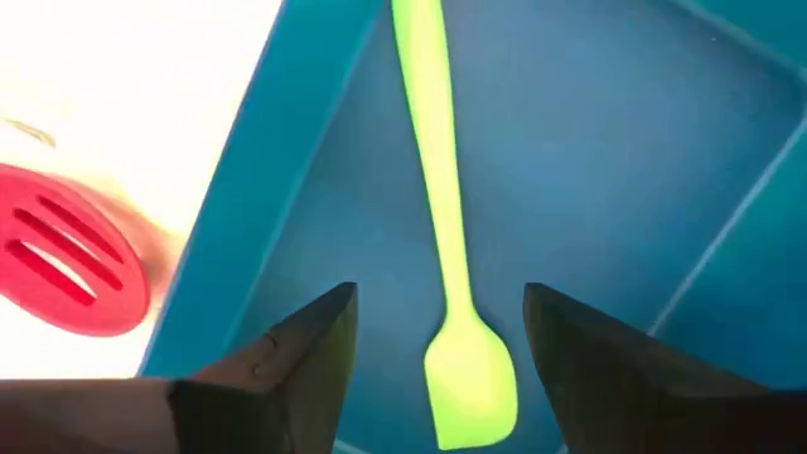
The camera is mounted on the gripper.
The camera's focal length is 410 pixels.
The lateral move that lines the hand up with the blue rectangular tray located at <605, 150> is 0.068 m right.
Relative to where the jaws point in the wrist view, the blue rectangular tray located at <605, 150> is 0.029 m up.
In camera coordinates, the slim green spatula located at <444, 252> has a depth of 0.167 m.
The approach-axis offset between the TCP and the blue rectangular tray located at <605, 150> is 0.064 m.
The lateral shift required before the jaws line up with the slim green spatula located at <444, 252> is 0.006 m right.
